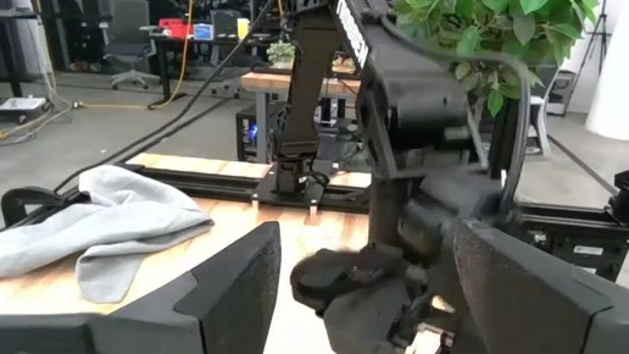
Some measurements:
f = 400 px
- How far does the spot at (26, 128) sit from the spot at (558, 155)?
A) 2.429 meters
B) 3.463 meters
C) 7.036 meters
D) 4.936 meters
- D
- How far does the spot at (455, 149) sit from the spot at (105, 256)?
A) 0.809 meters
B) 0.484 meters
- B
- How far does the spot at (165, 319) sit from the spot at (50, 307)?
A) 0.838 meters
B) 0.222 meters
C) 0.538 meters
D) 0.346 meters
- C
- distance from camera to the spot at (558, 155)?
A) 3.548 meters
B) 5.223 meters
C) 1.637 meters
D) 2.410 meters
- A
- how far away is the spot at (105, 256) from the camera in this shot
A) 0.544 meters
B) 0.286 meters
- A
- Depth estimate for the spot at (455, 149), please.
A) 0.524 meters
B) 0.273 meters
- B
